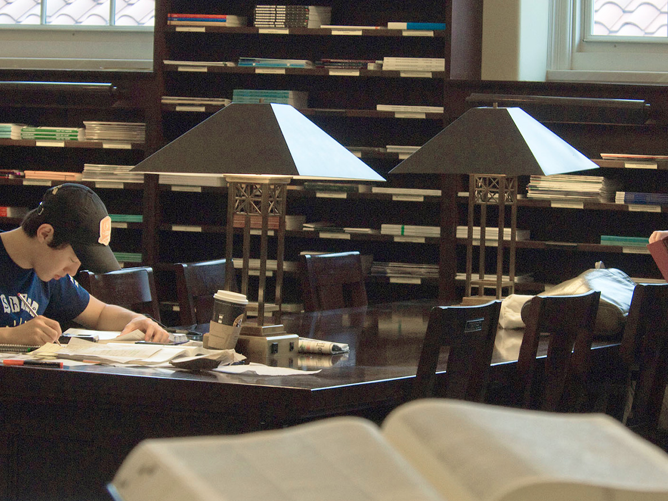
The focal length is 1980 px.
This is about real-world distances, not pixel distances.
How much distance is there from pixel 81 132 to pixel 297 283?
1.60 meters

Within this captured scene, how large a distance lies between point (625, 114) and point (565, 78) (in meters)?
1.63

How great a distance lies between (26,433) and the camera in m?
4.34

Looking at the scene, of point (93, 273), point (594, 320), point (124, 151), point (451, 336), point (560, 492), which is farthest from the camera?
point (124, 151)

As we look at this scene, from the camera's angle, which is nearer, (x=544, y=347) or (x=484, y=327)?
(x=484, y=327)

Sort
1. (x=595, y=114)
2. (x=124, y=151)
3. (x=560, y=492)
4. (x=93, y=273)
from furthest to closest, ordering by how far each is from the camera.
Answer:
(x=124, y=151) > (x=595, y=114) > (x=93, y=273) > (x=560, y=492)

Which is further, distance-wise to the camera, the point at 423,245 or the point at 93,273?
the point at 423,245

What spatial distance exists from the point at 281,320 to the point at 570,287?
132cm

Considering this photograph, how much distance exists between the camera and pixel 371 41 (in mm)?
11720

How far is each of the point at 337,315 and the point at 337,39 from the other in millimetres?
5206

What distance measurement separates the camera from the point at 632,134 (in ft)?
35.4

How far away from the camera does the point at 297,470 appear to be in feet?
3.94

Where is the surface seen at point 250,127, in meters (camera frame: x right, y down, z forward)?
(-0.21, -0.30, 4.88)

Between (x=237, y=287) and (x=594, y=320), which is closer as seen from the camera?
(x=594, y=320)

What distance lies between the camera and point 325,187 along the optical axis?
10.9m

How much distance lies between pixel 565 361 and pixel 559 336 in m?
0.10

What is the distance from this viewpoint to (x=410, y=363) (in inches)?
185

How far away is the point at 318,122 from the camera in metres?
11.5

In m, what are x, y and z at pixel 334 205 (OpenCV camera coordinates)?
(0.00, -0.27, 11.82)

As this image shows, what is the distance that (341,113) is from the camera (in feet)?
36.1

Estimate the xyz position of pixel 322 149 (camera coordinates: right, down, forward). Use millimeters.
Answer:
(-29, -257, 5045)

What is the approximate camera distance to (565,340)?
16.1 feet

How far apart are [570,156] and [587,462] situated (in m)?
5.59
